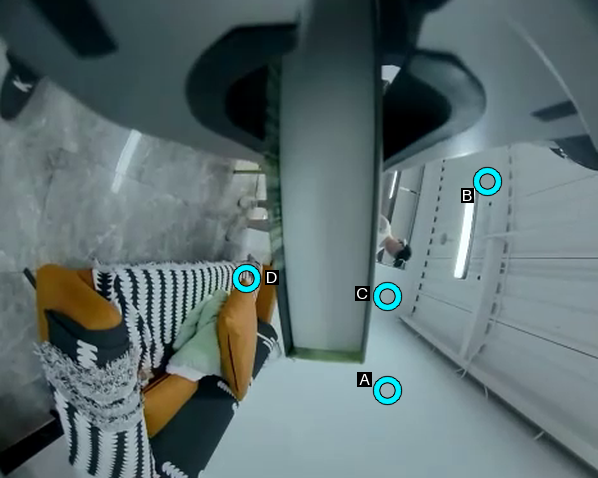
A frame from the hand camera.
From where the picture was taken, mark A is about one hundred twelve centimetres away.
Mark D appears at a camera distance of one hundred thirty-seven centimetres.
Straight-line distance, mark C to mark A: two hundred forty-nine centimetres.
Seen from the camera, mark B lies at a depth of one hundred ninety-six centimetres.
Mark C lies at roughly three hundred thirty-eight centimetres from the camera.
